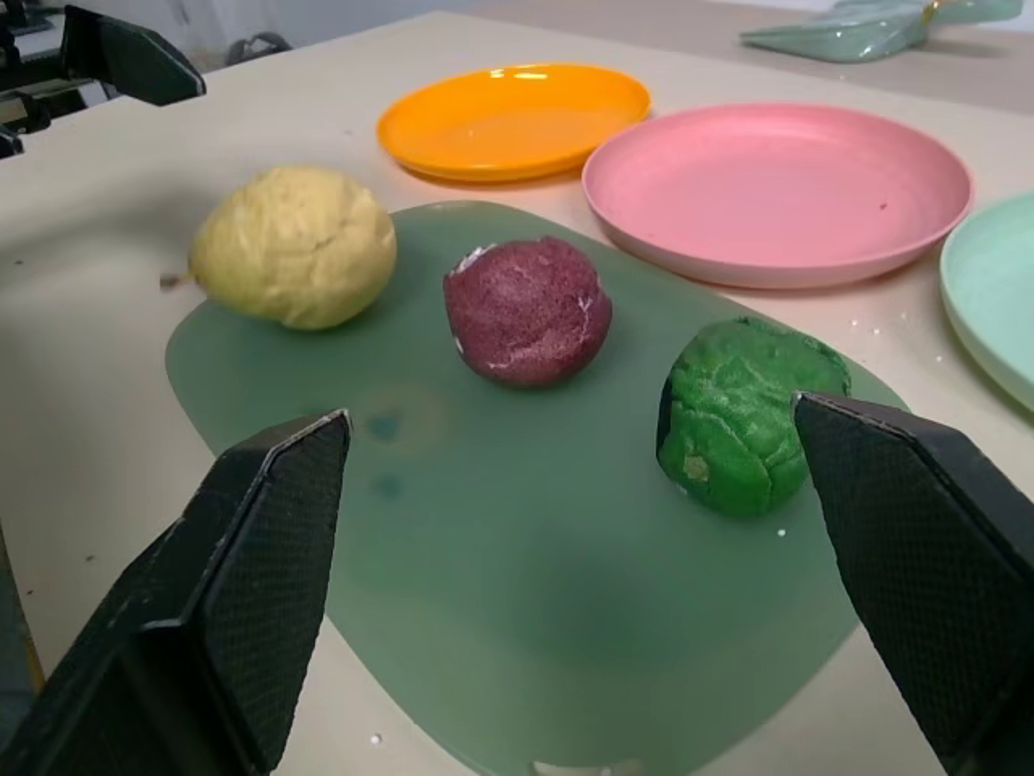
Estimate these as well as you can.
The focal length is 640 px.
- Is the dark red ball at pixel <529, 307>'s width bigger than 3 cm?
- yes
- Tell me the distance from the viewpoint to the pale green plate at pixel <543, 602>. Round it.
- Around 19 cm.
